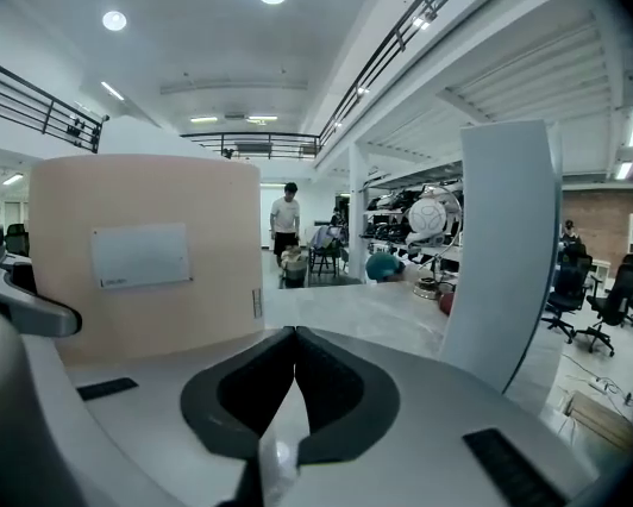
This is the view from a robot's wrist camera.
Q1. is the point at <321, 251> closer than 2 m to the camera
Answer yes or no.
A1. No

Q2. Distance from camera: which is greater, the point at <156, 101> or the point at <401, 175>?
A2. point at <156, 101>

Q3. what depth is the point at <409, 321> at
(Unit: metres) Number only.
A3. 0.47

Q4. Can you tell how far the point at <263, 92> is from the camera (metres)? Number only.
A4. 4.80

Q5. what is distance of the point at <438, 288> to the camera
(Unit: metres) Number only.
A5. 0.61

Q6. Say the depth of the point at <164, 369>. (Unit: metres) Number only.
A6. 0.22

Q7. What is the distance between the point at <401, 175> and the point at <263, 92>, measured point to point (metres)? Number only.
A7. 6.29

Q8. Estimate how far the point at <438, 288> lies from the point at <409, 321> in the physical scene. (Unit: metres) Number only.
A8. 0.25

